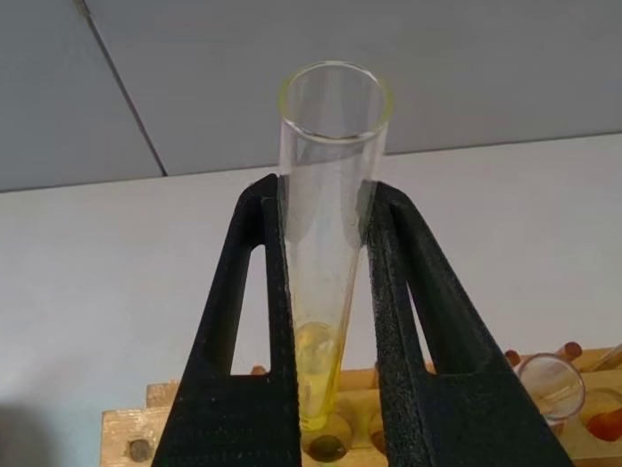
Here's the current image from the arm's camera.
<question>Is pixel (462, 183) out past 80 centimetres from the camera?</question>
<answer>no</answer>
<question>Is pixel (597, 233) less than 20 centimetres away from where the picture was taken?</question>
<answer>no</answer>
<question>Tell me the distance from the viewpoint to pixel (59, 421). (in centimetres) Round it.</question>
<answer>35 centimetres</answer>
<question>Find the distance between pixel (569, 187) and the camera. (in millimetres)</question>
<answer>409 millimetres</answer>
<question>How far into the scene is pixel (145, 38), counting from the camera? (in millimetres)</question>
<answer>306 millimetres</answer>
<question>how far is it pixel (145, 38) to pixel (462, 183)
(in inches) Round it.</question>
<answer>9 inches</answer>
